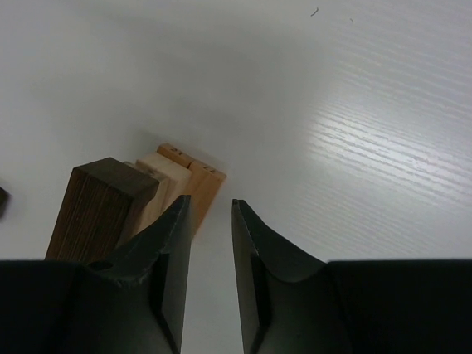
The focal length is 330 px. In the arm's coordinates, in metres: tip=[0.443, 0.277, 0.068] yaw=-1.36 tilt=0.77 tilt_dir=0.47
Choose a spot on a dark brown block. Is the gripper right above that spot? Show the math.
Dark brown block: at (108, 192)
Going straight down, the gripper lands at: (237, 177)
Offset right in the image ~ -0.037 m
Offset up in the image ~ 0.010 m (measured in the arm's xy plane; from this camera angle, the point appears below the landing spot)
Image right, in the arm's axes = (cos(yaw), sin(yaw)) = (cos(-1.36), sin(-1.36)) = (0.209, -0.978)
Image up, in the arm's axes = (-sin(yaw), cos(yaw)) = (0.978, 0.209)
Move = offset right * image right + offset up * image up = -0.037 * (0.209, -0.978) + 0.010 * (0.978, 0.209) = (0.002, 0.038) m
Target = tip + move = (0.443, 0.277) + (0.002, 0.038) = (0.445, 0.315) m
Length of the move = sqrt(0.002**2 + 0.038**2) = 0.038 m
Lined up (within 0.02 m)? 0.038 >= 0.02, so no
